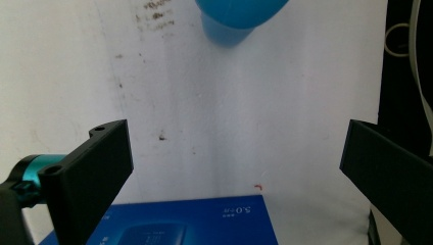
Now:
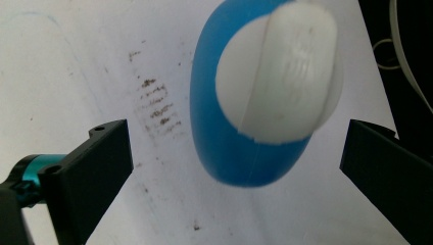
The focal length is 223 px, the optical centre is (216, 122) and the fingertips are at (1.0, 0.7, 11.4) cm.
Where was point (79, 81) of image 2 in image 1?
out of view
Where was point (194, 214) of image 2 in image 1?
[163, 124]
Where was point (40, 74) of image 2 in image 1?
out of view
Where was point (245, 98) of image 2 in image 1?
out of view
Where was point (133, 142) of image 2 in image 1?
[119, 29]
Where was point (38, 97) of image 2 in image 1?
out of view
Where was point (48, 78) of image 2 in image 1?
out of view
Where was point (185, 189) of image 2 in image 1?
[160, 95]
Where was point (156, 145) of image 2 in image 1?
[143, 40]
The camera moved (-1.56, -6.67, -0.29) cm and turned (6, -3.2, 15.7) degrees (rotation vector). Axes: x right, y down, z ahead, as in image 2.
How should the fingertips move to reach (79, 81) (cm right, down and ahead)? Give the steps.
In image 1: out of view, so can't triangulate
Depth by eye ≈ 24.3 cm
Right of the camera ≈ -15.2 cm
Down from the camera ≈ -4.6 cm
From the fingertips = (right, down, depth) − fingertips = (-15.2, -4.6, 24.3) − (1.0, 0.7, 11.4) = (-16.2, -5.3, 12.9) cm
Between the fingers? no
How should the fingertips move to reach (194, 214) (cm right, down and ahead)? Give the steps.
In image 1: (163, 124)
Lens distortion: small
With the camera's turn undone = (163, 124) rotated by (-6, 3.2, -15.7) degrees = (181, 160)
Shift in y = 160 − 214 = -54 px
Pixels from centre = 160 − 122 = 38 px
Depth = (focal length × move down − pixels from centre × move ahead) / shift = (223 × (-6.67) − 38 × (-0.29)) / (-54) = (-1487.41 − (-11.02)) / (-54) = -1476.39 / (-54) = 27.3 cm
Right of the camera = (x − centre x) × depth / focal length = (194 − 216) × 27.3 / 223 = -2.7 cm
Down from the camera = (y − centre y) × depth / focal length = (214 − 122) × 27.3 / 223 = 11.3 cm
From the fingertips = (right, down, depth) − fingertips = (-2.7, 11.3, 27.3) − (1.0, 0.7, 11.4) = (-3.7, 10.6, 15.9) cm
Between the fingers? no
